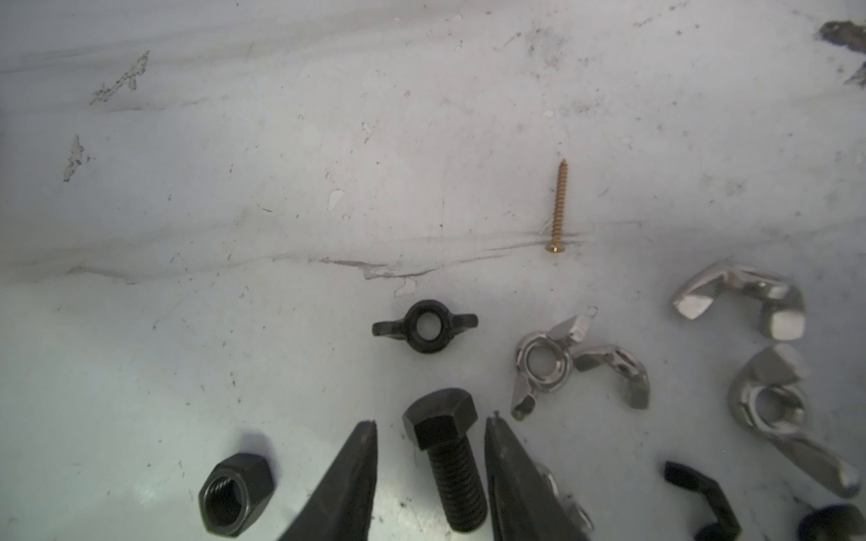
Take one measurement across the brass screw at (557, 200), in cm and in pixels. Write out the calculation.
Real size ≈ 3.7 cm
Endpoints: (555, 252), (559, 165)
Size in the image = √((559 − 555)² + (252 − 165)²) = 87 px
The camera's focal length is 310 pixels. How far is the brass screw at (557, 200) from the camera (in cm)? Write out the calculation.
Distance from the camera = focal length × real size ÷ size in the image = 310 × 3.7 ÷ 87 = 13.2 cm
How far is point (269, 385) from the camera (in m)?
0.139
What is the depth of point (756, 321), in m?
0.110
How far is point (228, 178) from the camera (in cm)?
16.4
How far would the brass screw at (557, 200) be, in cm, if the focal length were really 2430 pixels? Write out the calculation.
Distance from the camera = focal length × real size ÷ size in the image = 2430 × 3.7 ÷ 87 = 103.3 cm
